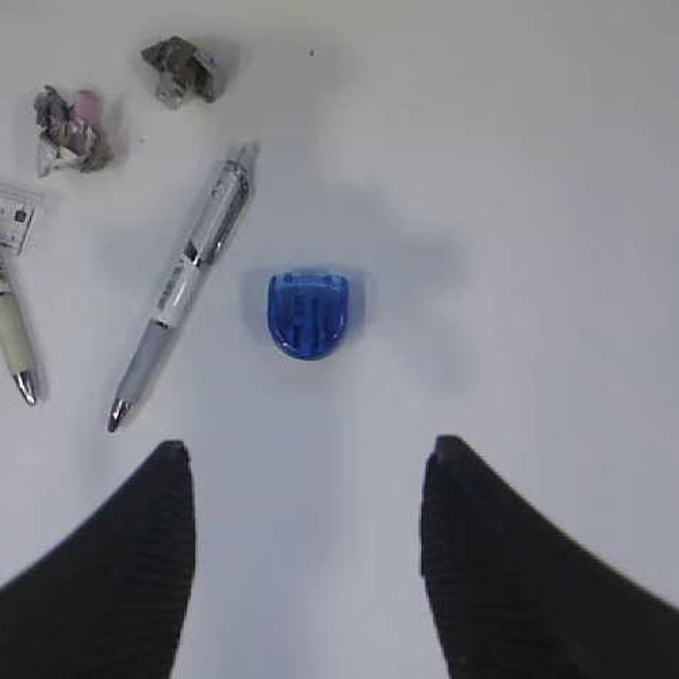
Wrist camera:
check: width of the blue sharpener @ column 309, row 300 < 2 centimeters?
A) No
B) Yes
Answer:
A
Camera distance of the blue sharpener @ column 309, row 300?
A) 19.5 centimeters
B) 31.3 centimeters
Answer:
B
